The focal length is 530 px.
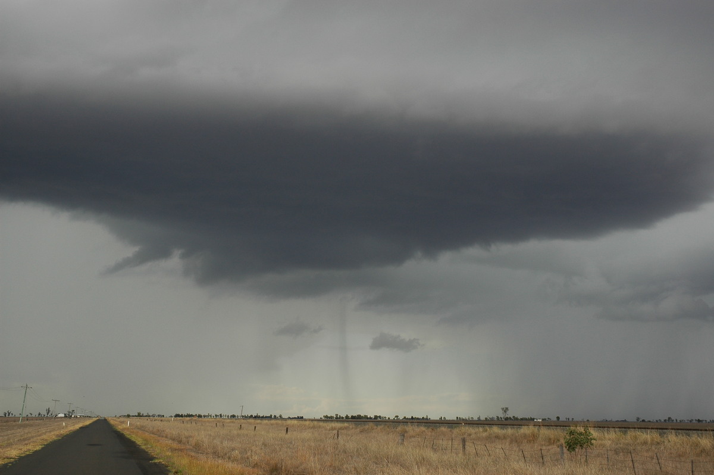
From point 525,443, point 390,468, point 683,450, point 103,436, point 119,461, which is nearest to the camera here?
point 390,468

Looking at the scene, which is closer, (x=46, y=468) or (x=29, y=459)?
(x=46, y=468)

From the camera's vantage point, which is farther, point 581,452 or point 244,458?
point 581,452

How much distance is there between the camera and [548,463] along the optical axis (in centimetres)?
3309

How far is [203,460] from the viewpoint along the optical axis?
31188 millimetres

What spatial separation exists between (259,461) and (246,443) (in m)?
16.9

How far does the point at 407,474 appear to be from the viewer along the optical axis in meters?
22.2

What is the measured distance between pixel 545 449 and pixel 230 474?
31.3 metres

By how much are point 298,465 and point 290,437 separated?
105ft

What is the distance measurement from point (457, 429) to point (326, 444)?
36499 mm

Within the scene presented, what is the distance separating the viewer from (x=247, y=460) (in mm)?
31453

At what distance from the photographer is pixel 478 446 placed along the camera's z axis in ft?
155

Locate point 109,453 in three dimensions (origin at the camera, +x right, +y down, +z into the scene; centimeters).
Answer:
(-1765, 1540, 3809)

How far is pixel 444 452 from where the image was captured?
35.7 m

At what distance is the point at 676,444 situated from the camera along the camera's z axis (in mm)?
40000

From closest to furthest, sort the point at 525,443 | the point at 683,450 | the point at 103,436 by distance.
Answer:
the point at 683,450 → the point at 525,443 → the point at 103,436

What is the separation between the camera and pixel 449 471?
23.2 metres

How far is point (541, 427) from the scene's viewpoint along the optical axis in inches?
2472

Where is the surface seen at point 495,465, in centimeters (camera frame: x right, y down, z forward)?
(684, 1123, 2625)

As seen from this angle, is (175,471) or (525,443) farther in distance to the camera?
(525,443)

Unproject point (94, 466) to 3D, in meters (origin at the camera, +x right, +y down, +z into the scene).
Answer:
(-13.63, 11.90, 27.69)

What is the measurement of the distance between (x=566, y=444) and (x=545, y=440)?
15.9 metres

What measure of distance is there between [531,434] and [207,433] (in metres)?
37.1
